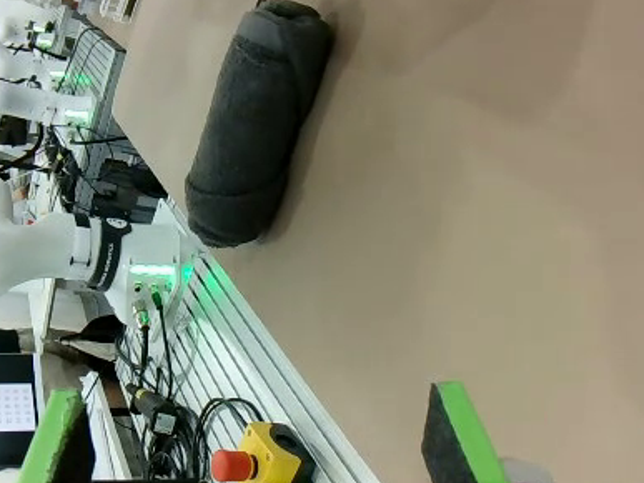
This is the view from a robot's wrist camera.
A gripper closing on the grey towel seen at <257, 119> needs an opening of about 77 millimeters.
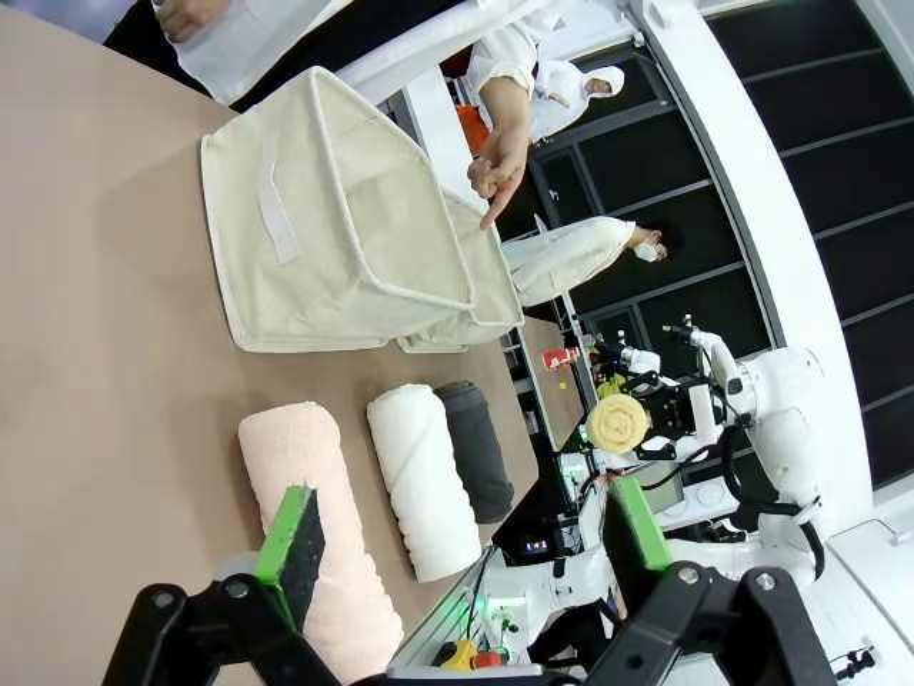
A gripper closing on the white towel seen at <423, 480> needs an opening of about 77 millimeters.
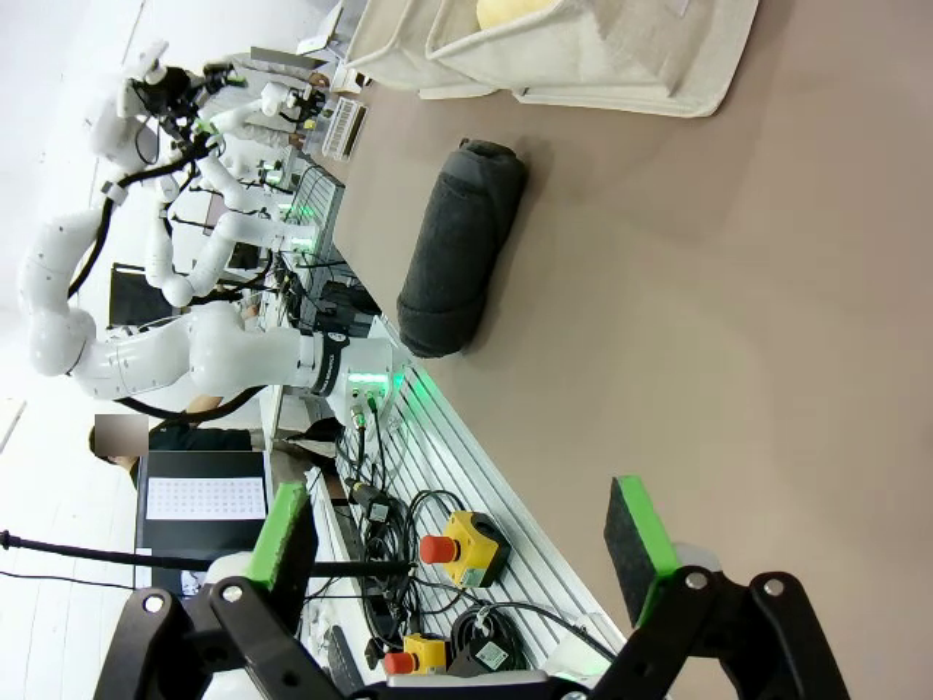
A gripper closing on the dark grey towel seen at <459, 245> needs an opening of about 77 millimeters.
